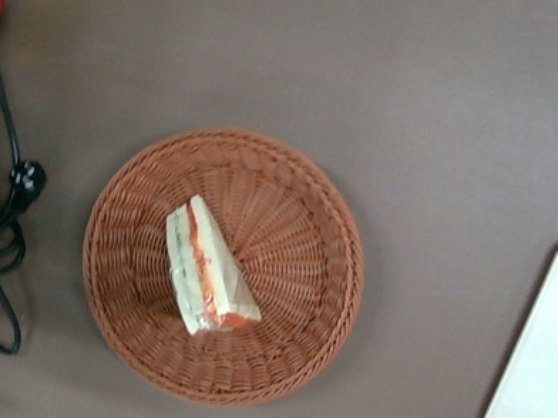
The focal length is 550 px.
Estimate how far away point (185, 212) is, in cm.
57.6
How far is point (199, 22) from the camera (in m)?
0.57
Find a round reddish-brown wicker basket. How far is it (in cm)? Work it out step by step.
Pixel: (286, 222)
Edge pixels: (84, 267), (362, 267)
Size in pixels = 362 - 84 = 278 px
Real size ≈ 29.0 cm
Distance from the camera = focal length * real size / size in pixels = 550 * 29.0 / 278 = 57.4 cm
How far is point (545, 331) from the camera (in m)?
0.62
